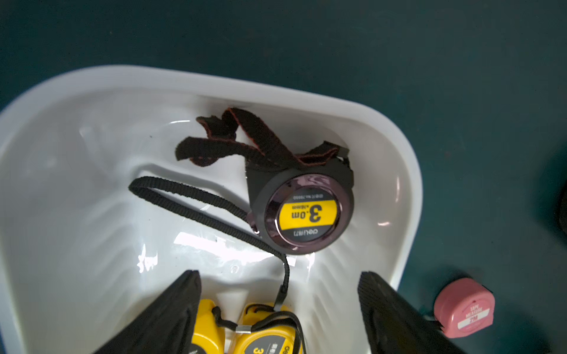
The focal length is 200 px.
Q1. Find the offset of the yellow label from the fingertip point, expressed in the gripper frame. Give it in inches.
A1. Shift 0.6 inches to the right, 0.7 inches up and 1.0 inches forward.

